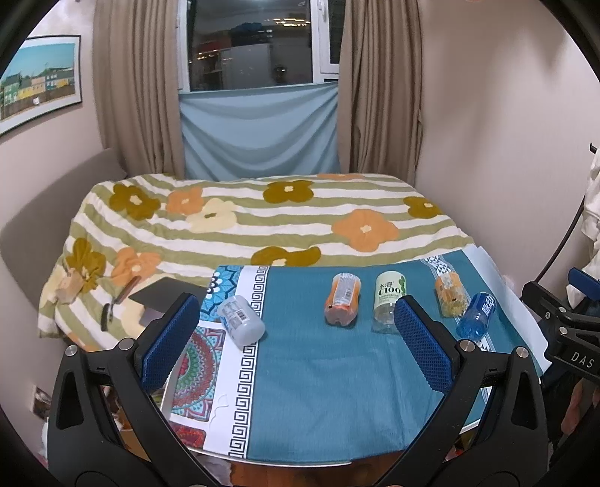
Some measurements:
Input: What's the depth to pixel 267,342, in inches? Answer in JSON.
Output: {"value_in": 14.3}
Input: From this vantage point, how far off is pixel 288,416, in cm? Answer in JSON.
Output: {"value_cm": 25.5}
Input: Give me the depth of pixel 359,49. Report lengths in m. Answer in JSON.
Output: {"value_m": 1.046}
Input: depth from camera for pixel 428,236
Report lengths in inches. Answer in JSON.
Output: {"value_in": 33.1}
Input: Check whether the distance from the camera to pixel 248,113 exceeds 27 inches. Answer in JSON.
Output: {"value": true}
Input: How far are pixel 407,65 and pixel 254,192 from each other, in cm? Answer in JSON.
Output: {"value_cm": 126.8}
